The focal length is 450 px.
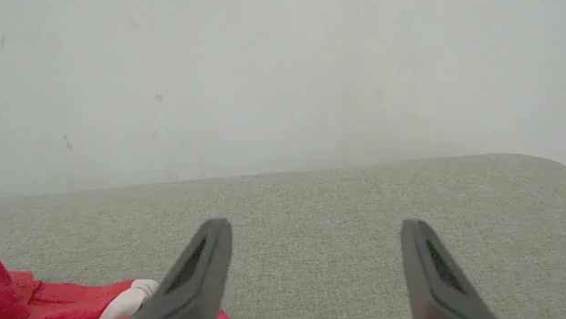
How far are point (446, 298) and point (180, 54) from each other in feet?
1.67

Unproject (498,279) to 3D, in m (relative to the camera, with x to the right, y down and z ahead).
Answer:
(0.146, 0.081, 0.284)

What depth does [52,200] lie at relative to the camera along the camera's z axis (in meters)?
0.45

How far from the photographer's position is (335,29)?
1.755 ft

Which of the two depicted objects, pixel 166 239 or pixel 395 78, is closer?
pixel 166 239

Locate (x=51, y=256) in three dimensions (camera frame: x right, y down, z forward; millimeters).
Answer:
(-176, 74, 347)

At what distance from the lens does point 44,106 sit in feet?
1.88

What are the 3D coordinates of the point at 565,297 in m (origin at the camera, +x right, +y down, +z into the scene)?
(0.180, 0.087, 0.261)

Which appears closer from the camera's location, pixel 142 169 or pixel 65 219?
pixel 65 219

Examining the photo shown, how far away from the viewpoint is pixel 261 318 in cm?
27.3

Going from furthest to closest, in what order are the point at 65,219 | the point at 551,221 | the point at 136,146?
the point at 136,146
the point at 65,219
the point at 551,221

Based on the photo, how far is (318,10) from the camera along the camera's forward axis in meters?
0.53

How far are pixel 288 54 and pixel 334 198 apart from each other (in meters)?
0.22

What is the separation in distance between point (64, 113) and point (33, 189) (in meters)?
0.13

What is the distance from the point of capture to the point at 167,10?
52.7cm

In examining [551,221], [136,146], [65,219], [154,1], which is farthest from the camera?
[136,146]

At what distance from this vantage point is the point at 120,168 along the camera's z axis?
61.2cm

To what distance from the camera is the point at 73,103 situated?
0.57 metres

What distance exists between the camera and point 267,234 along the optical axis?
0.36 metres

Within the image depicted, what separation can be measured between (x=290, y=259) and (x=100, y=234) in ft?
0.53

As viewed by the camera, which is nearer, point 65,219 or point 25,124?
point 65,219

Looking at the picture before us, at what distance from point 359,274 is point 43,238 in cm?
25.8

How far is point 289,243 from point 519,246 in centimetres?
17.5
